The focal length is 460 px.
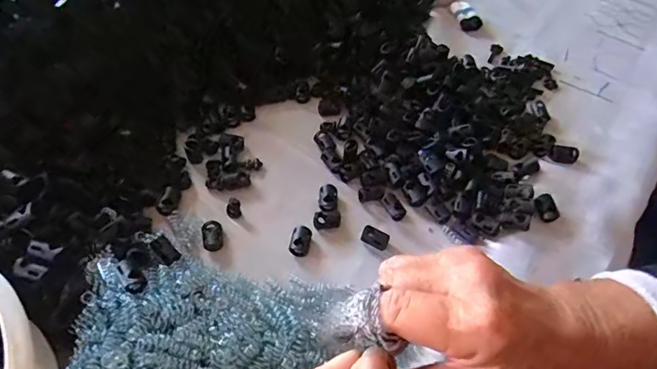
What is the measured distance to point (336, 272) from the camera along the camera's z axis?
1.049ft

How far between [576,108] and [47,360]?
0.439 meters

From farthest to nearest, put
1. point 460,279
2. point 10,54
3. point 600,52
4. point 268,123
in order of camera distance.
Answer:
point 600,52 → point 268,123 → point 10,54 → point 460,279

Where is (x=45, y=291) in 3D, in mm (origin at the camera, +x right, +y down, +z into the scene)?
(-169, 64, 274)

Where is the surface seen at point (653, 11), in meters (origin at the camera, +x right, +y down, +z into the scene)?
(0.331, -0.176, 0.468)

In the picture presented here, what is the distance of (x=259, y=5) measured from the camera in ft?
1.373

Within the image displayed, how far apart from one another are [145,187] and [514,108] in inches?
12.17

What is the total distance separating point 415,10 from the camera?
474mm

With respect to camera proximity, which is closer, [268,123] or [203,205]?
[203,205]

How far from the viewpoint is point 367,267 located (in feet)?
1.058

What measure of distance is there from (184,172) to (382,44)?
21.3 cm

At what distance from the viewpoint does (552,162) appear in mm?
368

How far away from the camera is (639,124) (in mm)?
394

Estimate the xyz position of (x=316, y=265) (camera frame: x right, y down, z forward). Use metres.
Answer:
(-0.008, 0.057, 0.324)

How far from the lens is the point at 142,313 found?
26.6 centimetres

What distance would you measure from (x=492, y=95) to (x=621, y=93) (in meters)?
0.120

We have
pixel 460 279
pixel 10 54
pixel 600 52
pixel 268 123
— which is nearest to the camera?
pixel 460 279

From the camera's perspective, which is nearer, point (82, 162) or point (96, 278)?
point (96, 278)

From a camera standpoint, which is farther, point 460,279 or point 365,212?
point 365,212

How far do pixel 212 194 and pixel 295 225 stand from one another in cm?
6.9

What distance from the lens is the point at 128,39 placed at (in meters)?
0.377

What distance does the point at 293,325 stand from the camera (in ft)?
0.938

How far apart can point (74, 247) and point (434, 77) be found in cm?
30.6
